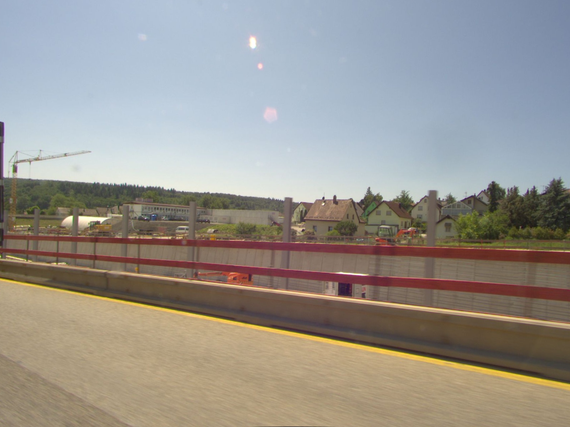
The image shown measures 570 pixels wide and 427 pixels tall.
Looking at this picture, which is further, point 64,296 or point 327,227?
point 327,227

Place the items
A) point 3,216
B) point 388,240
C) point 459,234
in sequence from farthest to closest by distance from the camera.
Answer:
1. point 459,234
2. point 388,240
3. point 3,216

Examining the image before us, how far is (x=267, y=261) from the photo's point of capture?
129 ft

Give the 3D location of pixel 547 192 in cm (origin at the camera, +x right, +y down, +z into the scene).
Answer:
(4601, -349, 6053)

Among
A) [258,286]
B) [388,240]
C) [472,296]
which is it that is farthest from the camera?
[258,286]

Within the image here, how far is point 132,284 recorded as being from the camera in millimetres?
7138

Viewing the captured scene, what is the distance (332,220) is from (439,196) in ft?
201

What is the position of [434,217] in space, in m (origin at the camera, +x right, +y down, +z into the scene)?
(4.30, 0.11, 9.96)

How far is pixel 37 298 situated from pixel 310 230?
68499mm

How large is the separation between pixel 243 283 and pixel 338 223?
36792 mm

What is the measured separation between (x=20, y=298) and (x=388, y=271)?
94.8 ft

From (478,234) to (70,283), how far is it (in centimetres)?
4791

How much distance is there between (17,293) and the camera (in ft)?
25.0

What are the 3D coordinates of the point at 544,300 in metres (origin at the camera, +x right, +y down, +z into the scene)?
(18.99, 6.15, 25.13)

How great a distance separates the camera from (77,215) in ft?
69.1

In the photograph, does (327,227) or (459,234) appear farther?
(327,227)

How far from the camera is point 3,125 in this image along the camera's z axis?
8636mm

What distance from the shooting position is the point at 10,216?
8.71 metres

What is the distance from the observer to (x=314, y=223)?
2924 inches

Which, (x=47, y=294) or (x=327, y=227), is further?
(x=327, y=227)

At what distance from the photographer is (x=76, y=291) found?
7.95m

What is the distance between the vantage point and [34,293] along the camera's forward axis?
25.5ft

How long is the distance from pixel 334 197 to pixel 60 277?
68774mm
